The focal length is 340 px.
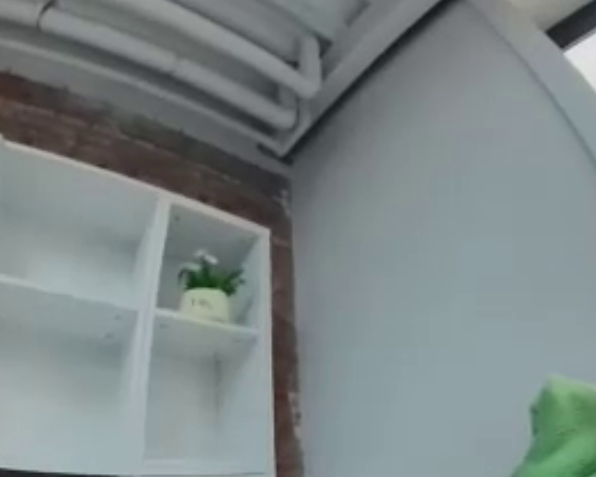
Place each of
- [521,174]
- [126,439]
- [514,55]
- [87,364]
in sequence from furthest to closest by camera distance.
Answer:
1. [514,55]
2. [521,174]
3. [87,364]
4. [126,439]

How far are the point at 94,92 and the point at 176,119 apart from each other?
0.34 metres

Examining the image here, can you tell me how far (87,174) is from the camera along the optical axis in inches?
30.27

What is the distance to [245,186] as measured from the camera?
1.56m

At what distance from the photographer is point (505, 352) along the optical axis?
67.3 cm

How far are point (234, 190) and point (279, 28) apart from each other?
740 millimetres

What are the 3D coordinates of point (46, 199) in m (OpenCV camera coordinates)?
(-0.626, -0.131, 0.792)

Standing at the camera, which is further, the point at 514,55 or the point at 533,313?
the point at 514,55

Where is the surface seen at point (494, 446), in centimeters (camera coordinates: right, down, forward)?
(43.6, 42.4, 59.2)

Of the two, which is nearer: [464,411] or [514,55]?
[464,411]

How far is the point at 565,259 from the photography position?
2.155 ft

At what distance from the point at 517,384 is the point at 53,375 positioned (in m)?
1.06

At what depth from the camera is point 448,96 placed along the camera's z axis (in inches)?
44.36

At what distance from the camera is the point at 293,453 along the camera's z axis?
0.99 metres

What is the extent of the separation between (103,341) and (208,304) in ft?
0.97

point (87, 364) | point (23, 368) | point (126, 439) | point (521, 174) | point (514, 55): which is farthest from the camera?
point (514, 55)

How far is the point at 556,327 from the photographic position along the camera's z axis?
612 mm

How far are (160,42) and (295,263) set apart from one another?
39.12 inches

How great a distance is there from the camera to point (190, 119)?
146.9 cm

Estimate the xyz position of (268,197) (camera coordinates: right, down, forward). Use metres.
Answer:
(-0.134, -0.189, 1.619)

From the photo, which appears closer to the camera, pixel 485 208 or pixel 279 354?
pixel 485 208

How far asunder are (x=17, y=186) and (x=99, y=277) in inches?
12.36

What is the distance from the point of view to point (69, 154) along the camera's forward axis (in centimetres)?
110.0
